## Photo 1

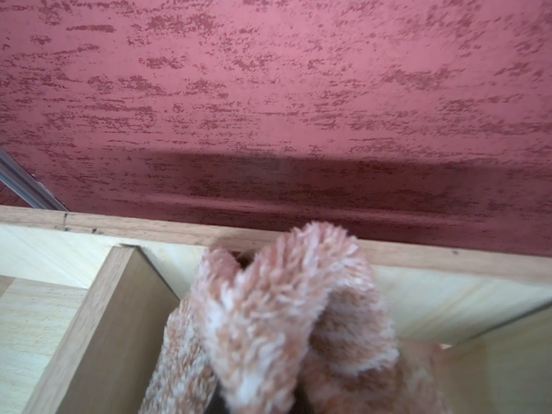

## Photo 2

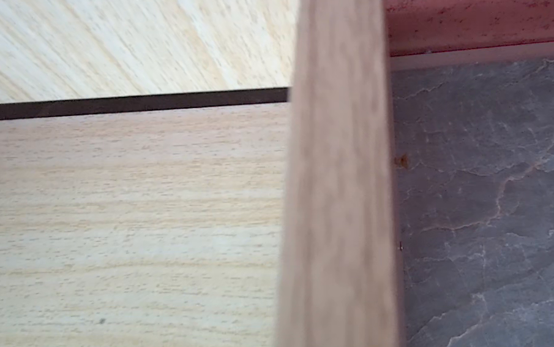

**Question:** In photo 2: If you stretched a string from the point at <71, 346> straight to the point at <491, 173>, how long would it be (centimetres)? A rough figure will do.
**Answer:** 37 centimeters.

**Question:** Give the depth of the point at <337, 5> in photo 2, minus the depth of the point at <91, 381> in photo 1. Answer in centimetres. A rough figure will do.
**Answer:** -3 centimeters.

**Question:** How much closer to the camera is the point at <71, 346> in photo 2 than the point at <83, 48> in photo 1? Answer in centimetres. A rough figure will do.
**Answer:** 10 centimeters.

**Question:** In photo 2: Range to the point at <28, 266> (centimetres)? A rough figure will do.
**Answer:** 19 centimeters.

